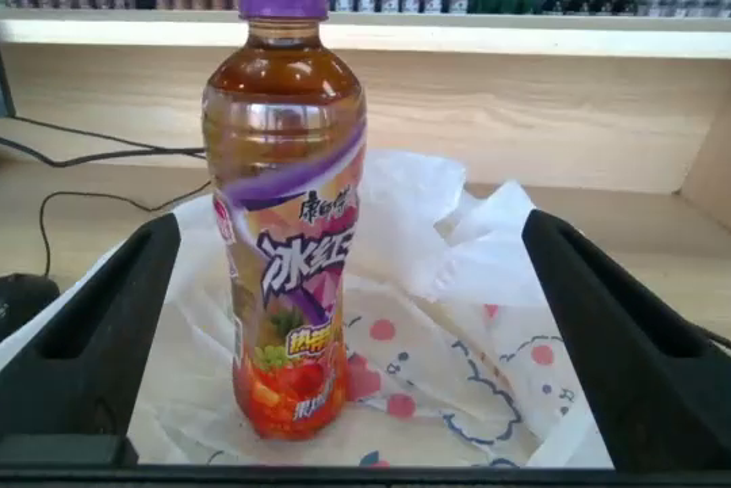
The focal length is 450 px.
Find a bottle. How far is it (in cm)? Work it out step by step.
Position in the image: (286, 244)
Edge pixels: (217, 219), (356, 219)
Size in the image = 356 - 217 = 139 px
Actual size ≈ 5.5 cm
Depth = focal length × actual size / size in the image = 450 × 5.5 / 139 = 17.8 cm
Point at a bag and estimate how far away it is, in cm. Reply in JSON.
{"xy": [486, 366], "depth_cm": 27.1}
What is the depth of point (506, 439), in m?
0.237
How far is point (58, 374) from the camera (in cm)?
7.1
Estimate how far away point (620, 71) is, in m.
0.437
